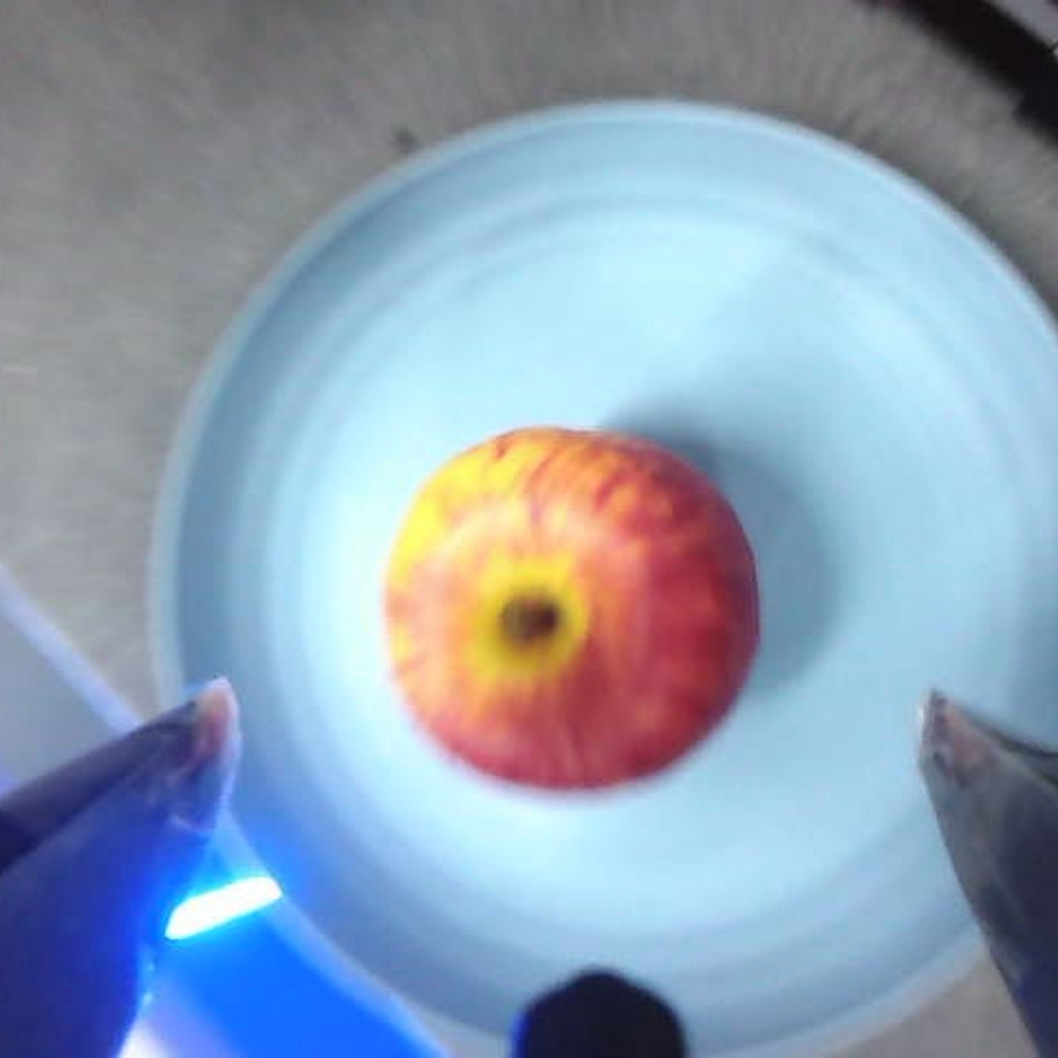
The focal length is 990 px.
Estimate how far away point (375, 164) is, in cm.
24.2
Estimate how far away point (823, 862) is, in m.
0.214
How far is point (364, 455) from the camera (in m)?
0.234
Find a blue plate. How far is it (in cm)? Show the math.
Location: (920, 397)
Edge pixels: (376, 968), (917, 185)
Apparent span = sqrt((917 - 376)^2 + (968 - 185)^2) = 952 px
Physical span: about 20.1 cm
Depth = focal length * physical span / apparent span = 990 * 20.1 / 952 = 20.9 cm
